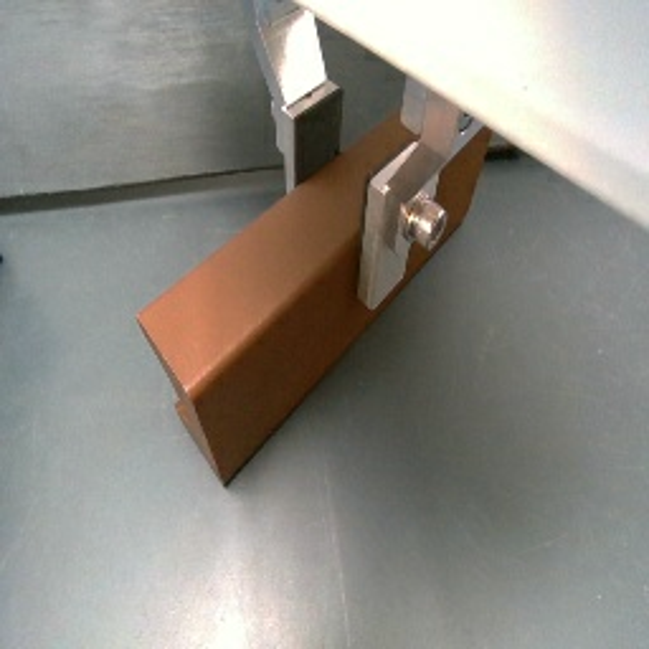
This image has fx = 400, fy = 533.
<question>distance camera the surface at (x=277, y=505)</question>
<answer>It's roughly 13.4 centimeters from the lens.</answer>
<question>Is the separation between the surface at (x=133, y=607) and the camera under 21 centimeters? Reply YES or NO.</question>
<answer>YES</answer>
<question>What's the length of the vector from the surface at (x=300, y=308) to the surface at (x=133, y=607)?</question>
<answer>About 8.6 centimeters apart.</answer>
